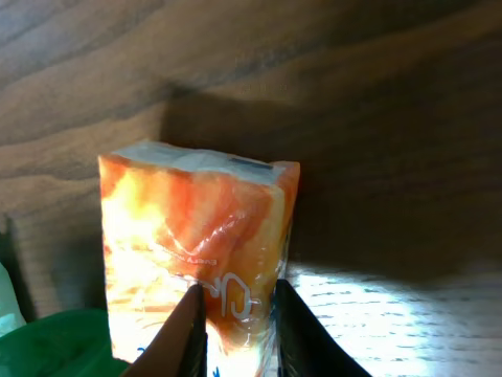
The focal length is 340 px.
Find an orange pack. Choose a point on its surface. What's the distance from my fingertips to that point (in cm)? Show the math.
Where the fingertips would meet: pixel (231, 311), depth ≈ 9.5 cm
Orange pack: pixel (197, 203), depth ≈ 8.3 cm
Forward = object depth - fingertip depth = 8.3 - 9.5 = -1.2 cm
Right of the fingertips ≈ -0.8 cm
Down from the fingertips ≈ -3.1 cm
Straight-line distance = √(forward² + right² + down²) = √((-1.2)² + (-0.8)² + (-3.1)²) = 3.4 cm
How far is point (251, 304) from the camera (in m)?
0.085
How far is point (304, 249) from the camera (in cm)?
10.5
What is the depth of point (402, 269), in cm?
9.4
